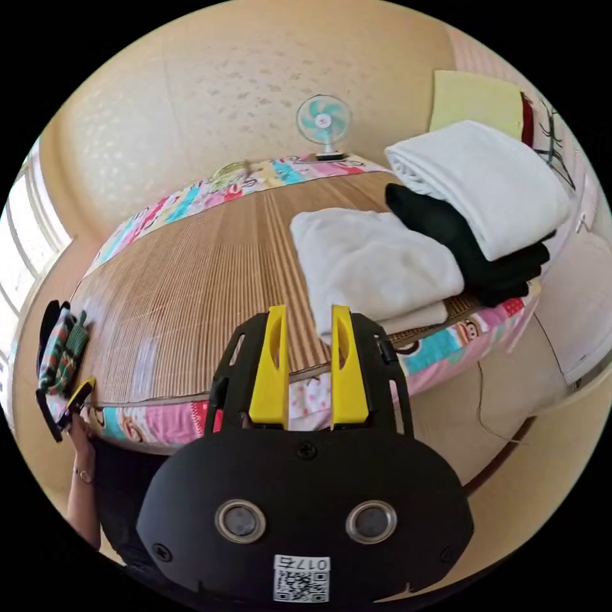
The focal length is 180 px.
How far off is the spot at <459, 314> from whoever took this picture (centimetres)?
Approximately 29.3 cm.
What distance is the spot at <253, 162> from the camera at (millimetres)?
Approximately 1288 mm.
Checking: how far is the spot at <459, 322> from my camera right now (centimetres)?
Approximately 28.3 cm.
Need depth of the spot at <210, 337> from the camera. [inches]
Approximately 13.3 in.
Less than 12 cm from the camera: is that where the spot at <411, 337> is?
No.
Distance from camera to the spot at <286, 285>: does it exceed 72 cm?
No.
